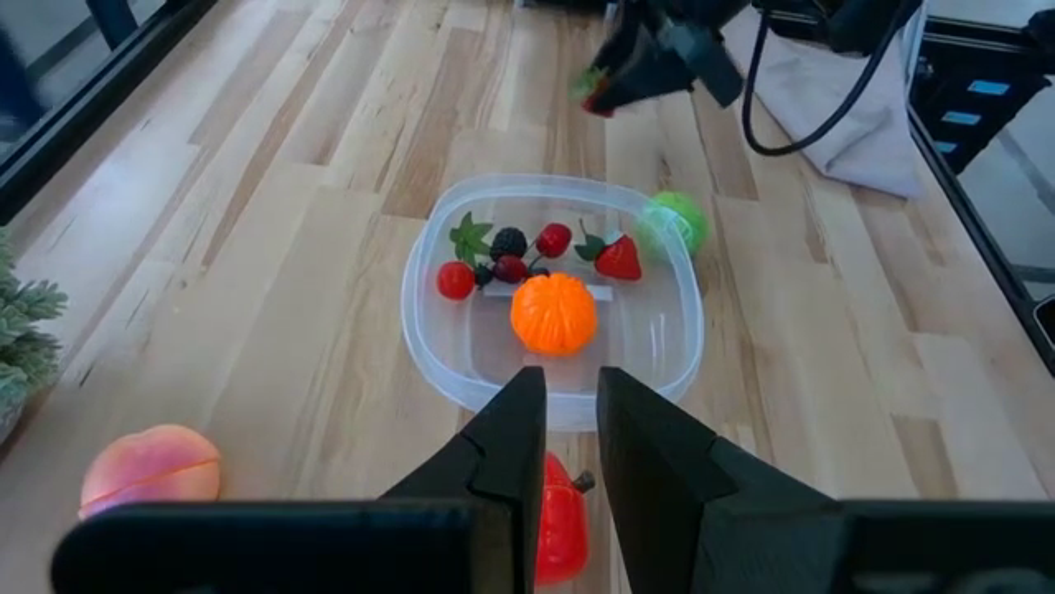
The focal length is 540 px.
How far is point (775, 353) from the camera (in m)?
0.358
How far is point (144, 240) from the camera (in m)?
0.358
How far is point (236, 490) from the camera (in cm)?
27.1
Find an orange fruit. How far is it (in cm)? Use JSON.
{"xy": [554, 307], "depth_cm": 31.2}
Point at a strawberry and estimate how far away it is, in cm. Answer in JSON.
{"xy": [614, 256], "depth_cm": 35.9}
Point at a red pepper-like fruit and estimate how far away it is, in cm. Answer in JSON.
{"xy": [562, 525], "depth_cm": 24.1}
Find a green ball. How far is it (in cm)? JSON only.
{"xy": [668, 203], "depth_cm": 37.8}
